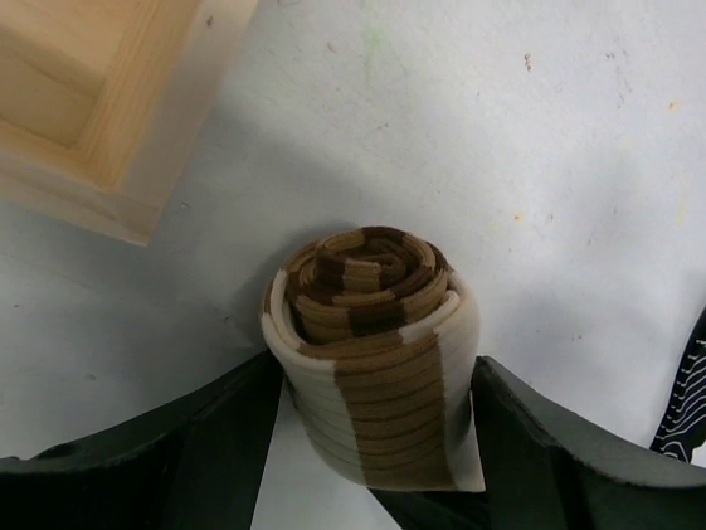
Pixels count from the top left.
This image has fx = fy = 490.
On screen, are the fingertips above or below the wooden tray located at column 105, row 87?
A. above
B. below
B.
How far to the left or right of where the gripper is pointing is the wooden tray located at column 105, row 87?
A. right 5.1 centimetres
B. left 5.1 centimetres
B.
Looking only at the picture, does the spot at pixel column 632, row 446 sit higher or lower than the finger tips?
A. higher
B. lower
B.
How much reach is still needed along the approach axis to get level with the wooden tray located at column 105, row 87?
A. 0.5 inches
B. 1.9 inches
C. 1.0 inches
A.
